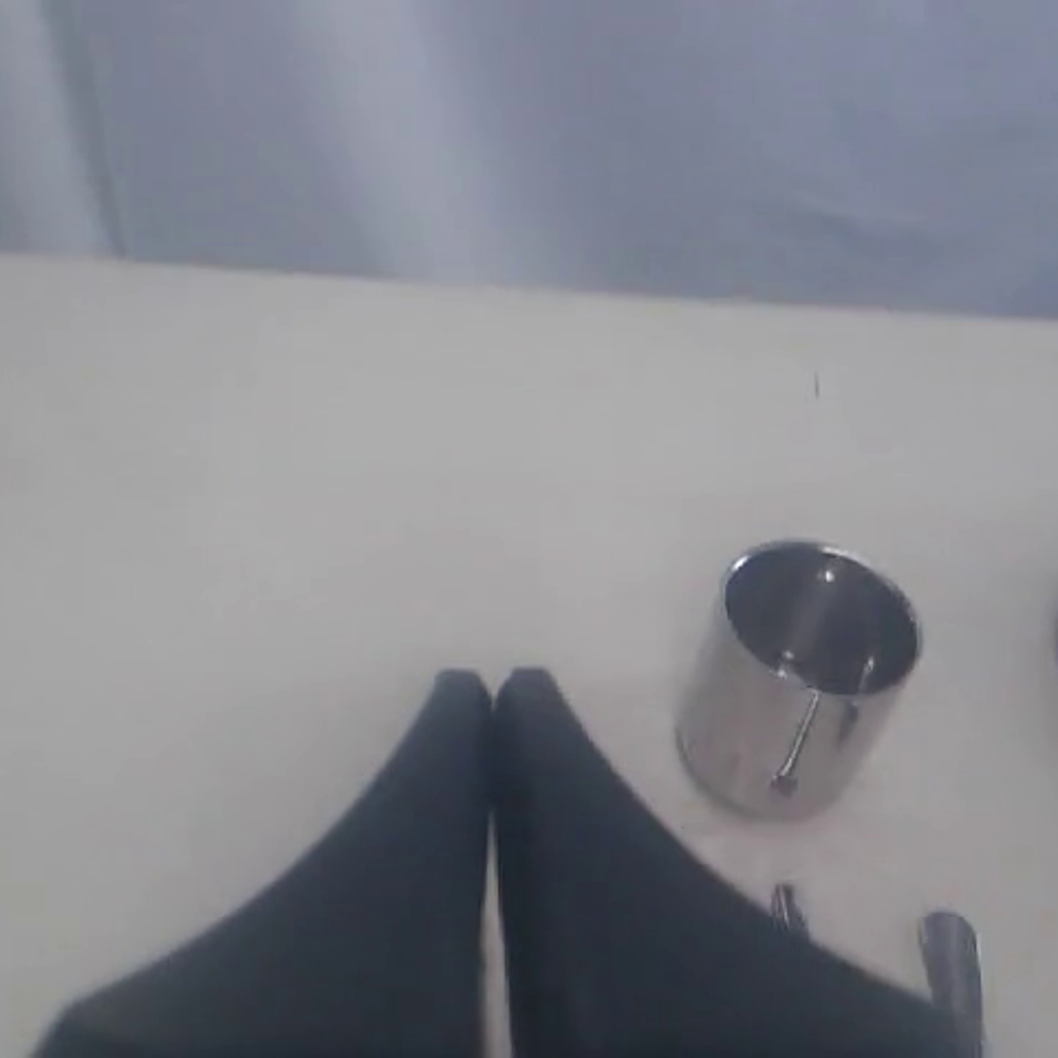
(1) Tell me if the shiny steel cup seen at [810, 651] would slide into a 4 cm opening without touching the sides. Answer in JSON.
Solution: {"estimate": false}
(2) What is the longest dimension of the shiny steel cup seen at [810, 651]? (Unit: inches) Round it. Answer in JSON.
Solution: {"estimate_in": 4}
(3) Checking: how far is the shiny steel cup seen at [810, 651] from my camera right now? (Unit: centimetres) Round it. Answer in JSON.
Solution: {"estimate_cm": 42}
